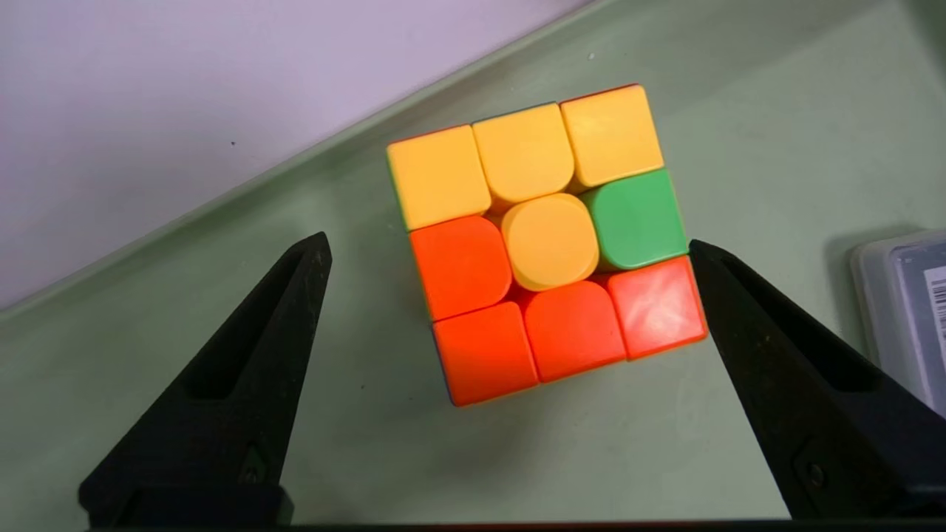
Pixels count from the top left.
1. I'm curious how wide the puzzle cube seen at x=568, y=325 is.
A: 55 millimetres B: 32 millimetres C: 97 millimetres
A
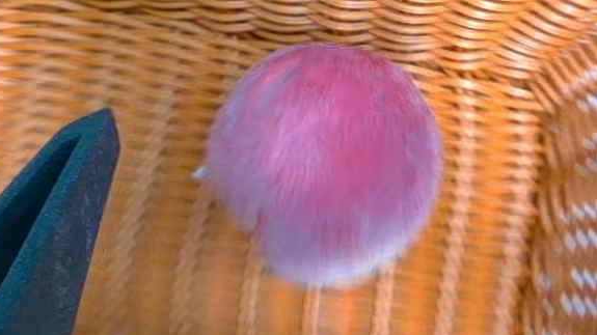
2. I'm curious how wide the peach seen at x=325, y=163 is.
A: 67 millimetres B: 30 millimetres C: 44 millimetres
A
